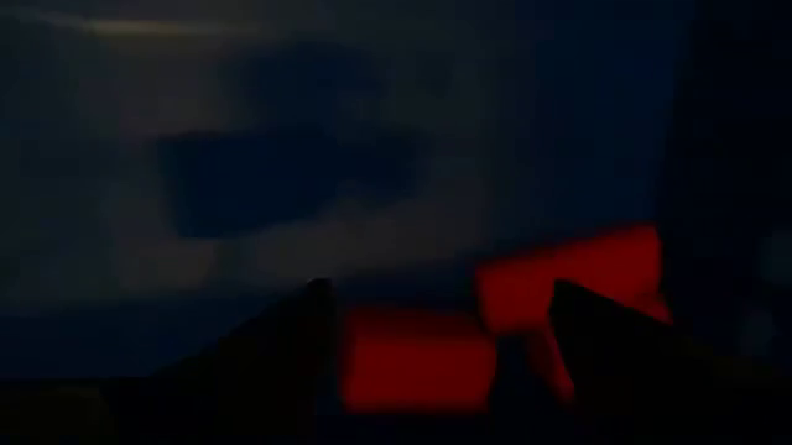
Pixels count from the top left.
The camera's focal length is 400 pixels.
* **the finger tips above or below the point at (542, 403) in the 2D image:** above
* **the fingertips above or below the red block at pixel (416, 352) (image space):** above
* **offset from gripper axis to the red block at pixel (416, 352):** left by 0.4 cm; down by 5.1 cm
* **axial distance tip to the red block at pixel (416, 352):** 3.9 cm
